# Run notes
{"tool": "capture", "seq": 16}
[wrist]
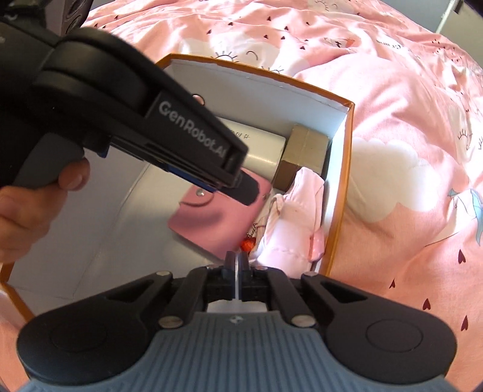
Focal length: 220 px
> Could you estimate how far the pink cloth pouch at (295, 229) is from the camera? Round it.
approx. 16 centimeters
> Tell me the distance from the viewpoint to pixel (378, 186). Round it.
approx. 21 centimeters
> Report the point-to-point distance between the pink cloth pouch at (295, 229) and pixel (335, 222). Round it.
approx. 3 centimeters
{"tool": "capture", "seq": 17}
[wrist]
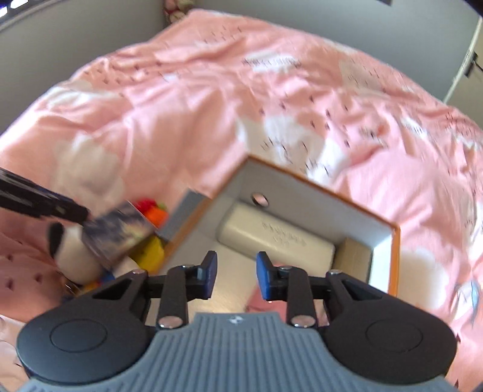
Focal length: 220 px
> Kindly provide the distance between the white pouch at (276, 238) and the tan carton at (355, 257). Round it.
approx. 11 centimeters
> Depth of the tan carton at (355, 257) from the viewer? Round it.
approx. 26 centimeters
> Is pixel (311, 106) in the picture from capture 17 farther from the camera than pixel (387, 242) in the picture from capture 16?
yes
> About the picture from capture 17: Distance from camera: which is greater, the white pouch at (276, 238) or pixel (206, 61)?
pixel (206, 61)
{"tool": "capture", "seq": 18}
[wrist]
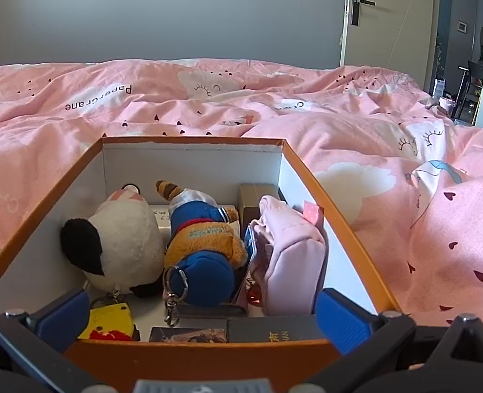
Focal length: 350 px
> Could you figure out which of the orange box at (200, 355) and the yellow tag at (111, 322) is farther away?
the yellow tag
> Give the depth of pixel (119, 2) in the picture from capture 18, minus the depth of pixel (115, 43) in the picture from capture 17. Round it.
58 centimeters
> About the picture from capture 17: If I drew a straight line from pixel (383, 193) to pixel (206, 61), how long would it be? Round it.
approx. 58 centimeters
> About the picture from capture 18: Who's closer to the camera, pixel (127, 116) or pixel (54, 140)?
pixel (54, 140)
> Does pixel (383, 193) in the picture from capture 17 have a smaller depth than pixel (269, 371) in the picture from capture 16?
no
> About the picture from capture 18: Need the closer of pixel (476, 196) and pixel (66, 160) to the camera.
pixel (476, 196)
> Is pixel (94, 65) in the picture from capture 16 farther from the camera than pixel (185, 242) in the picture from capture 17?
no
